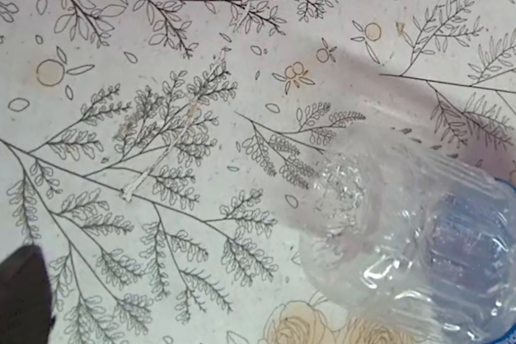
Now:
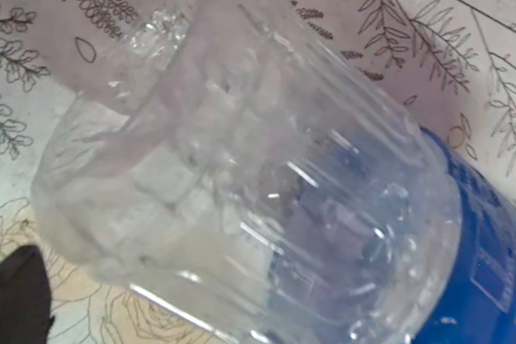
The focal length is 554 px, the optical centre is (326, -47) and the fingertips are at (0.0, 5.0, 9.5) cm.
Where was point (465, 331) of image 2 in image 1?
out of view
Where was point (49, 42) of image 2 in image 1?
[273, 203]
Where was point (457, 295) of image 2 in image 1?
out of view
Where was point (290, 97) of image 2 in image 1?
[430, 184]
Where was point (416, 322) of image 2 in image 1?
out of view
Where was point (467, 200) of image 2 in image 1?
out of view
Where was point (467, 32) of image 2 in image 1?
[499, 107]
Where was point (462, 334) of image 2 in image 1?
out of view
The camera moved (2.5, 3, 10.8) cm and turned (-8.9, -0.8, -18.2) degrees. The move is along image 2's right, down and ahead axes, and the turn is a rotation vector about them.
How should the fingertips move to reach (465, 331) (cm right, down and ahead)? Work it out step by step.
Match in image 1: out of view, so can't triangulate
Depth: about 11.7 cm
Right of the camera: about 2.9 cm
Down from the camera: about 7.4 cm
From the fingertips = (right, down, depth) - fingertips = (2.9, 7.4, 11.7) - (0.0, 5.0, 9.5) = (2.9, 2.4, 2.2) cm
Between the fingers? no
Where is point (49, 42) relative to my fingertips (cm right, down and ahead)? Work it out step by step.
Match in image 1: (273, 203)
Lens distortion: small
With the camera's turn undone = (273, 203) rotated by (8.9, 0.8, 18.2) degrees = (225, 81)
Shift in x = 225 - 49 = 176 px
Pixels from centre = 225 - 326 = -101 px
Depth = (focal length * move right - pixels from centre * move ahead) / shift = (554 * 2.5 - (-101) * 10.8) / 176 = (1385 - (-1090.8)) / 176 = 2475.8 / 176 = 14.1 cm
Right of the camera: about -7.0 cm
Down from the camera: about 2.1 cm
From the fingertips = (right, down, depth) - fingertips = (-7.0, 2.1, 14.1) - (0.0, 5.0, 9.5) = (-7.0, -2.9, 4.6) cm
Between the fingers? no
